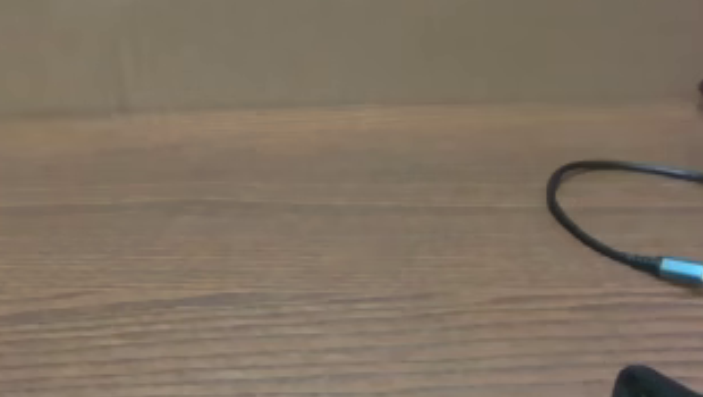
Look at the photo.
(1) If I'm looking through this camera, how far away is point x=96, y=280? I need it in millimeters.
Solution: 424
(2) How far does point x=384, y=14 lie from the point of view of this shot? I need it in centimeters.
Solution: 60.0
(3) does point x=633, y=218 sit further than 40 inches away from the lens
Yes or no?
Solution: No
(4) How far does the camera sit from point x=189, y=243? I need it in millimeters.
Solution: 455
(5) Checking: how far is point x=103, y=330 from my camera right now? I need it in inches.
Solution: 15.1
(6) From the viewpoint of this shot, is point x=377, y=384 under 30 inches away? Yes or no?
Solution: Yes
